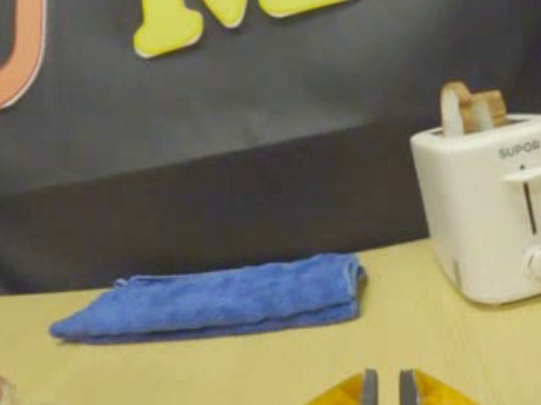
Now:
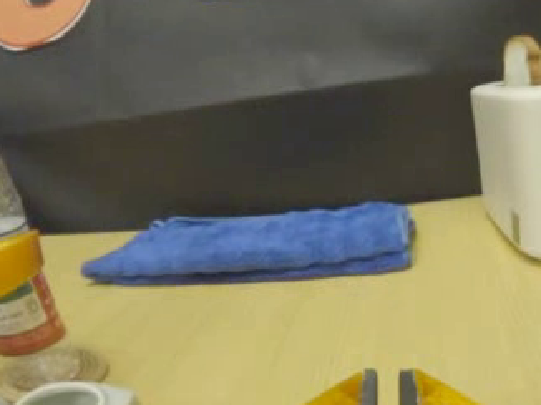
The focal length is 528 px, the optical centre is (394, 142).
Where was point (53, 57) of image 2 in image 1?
[10, 122]
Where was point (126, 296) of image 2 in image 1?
[91, 354]
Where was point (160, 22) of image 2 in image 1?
[108, 84]
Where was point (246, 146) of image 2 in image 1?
[199, 203]
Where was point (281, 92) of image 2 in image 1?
[228, 148]
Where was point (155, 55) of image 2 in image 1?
[105, 116]
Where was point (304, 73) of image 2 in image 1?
[249, 128]
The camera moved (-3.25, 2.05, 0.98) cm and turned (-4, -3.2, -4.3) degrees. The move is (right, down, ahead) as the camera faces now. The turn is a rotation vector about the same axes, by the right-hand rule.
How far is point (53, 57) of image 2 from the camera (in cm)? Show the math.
Match in image 1: (10, 122)
Lens distortion: too large to triangulate
Estimated depth ≈ 73.4 cm
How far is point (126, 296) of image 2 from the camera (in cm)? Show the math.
Match in image 1: (91, 354)
Lens distortion: too large to triangulate
Estimated depth ≈ 44.9 cm
